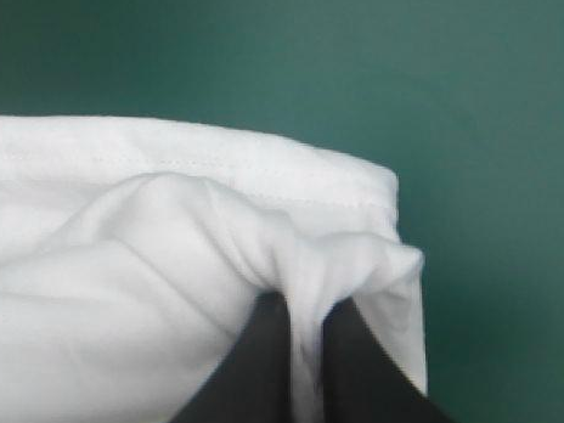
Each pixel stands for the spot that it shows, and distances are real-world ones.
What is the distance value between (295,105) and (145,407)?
8.9cm

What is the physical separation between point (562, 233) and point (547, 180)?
1.5 centimetres

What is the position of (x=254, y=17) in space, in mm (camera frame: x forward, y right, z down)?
(174, -8, -57)

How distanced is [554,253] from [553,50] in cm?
5.5

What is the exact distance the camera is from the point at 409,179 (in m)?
0.166

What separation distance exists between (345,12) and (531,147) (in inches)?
2.52

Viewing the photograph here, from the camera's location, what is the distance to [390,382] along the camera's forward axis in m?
0.086

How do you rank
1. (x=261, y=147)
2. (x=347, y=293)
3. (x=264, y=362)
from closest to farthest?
(x=264, y=362)
(x=347, y=293)
(x=261, y=147)

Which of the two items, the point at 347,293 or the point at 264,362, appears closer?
the point at 264,362

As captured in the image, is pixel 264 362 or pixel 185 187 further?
pixel 185 187

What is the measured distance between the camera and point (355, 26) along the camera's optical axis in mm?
170

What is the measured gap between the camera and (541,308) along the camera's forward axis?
6.30 inches

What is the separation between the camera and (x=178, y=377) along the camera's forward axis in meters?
0.149

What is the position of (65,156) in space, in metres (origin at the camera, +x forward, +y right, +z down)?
(0.166, -0.059, -0.015)

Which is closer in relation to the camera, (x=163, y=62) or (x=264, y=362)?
(x=264, y=362)

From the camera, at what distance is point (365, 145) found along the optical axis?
16.8 centimetres

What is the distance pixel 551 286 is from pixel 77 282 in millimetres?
122

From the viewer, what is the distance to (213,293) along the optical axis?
0.142 meters

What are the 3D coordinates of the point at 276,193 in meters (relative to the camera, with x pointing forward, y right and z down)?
(0.155, -0.001, -0.005)

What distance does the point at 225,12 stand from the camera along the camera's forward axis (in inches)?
6.89

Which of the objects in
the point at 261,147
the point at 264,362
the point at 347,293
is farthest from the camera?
the point at 261,147

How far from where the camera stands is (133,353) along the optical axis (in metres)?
0.148

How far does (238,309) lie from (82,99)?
85 mm
